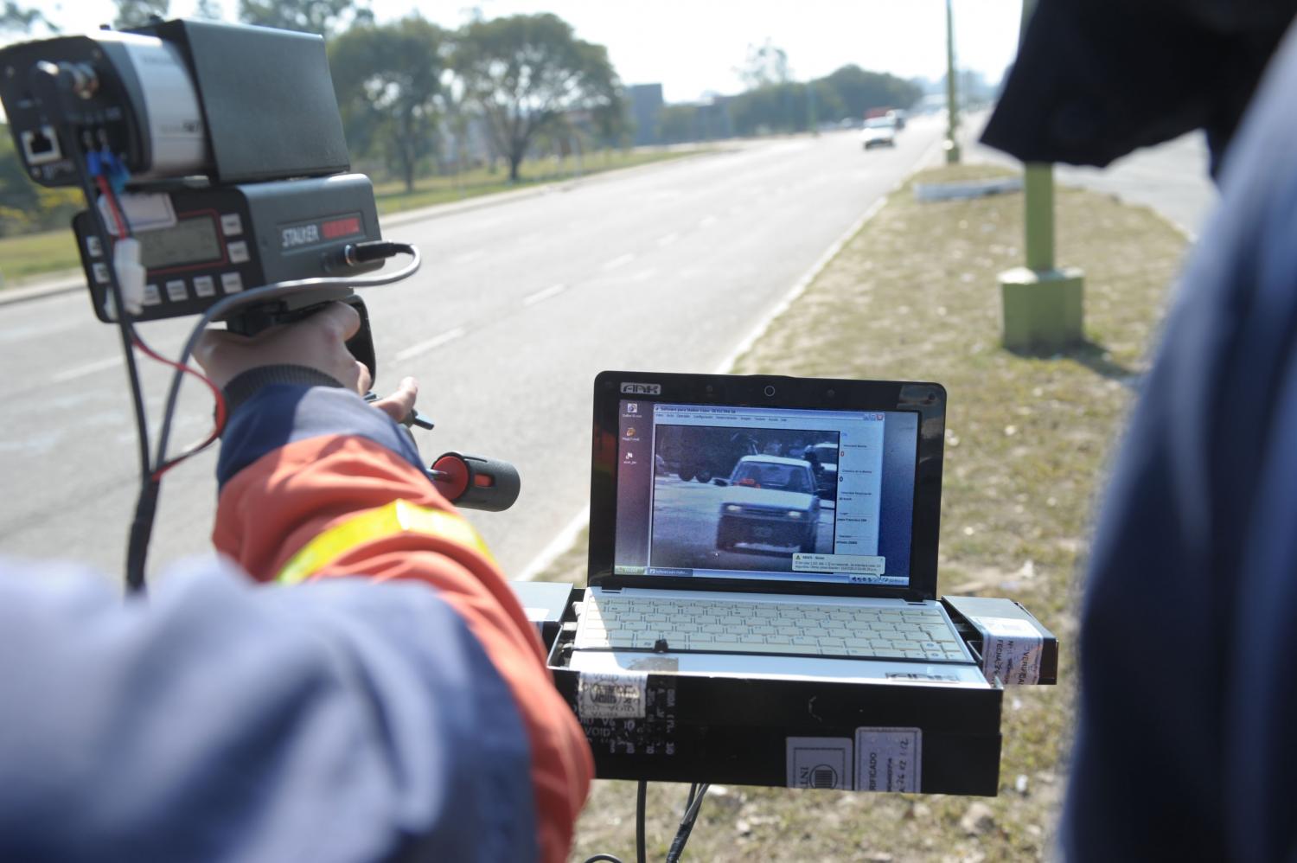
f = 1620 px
Distance from camera: which is greater, the laptop keyboard or the red cable at <214, 396>?

the laptop keyboard

The black metal equipment case is how far from the camera?

107.5 cm

What's the camera's distance to the cable connector at <365, 253>?

105.6 cm

Which would the camera see as farther away: the surface at <1285, 207> or the netbook laptop?

the netbook laptop

